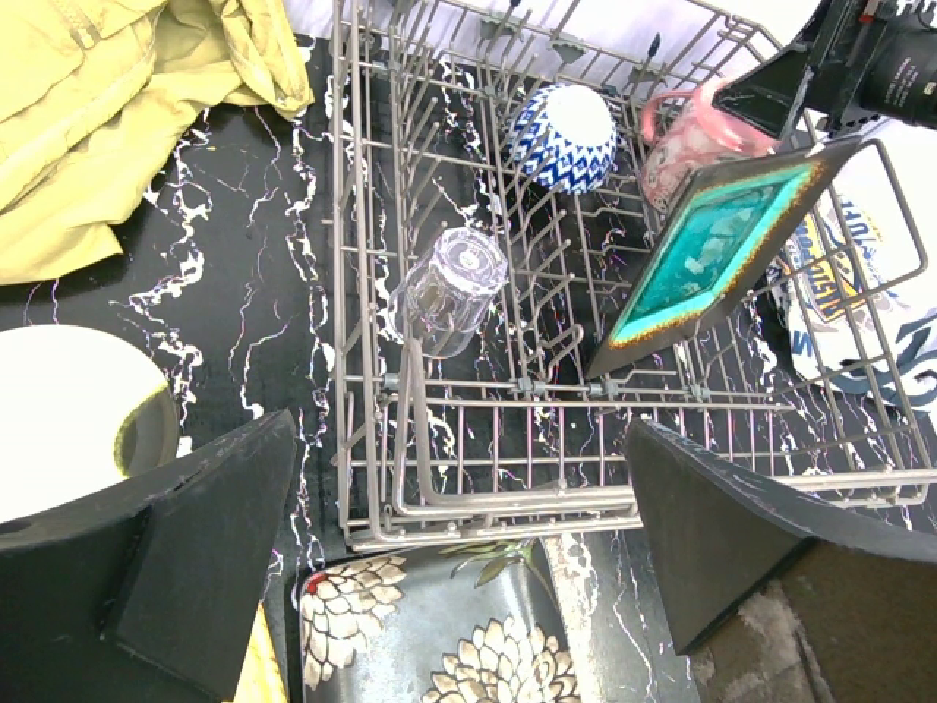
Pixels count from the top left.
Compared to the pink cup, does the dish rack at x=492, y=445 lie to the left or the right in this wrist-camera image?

Left.

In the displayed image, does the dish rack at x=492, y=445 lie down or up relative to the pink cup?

Down.

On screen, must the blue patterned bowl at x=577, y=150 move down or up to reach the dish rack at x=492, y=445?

Down.

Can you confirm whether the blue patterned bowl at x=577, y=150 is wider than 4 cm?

Yep.

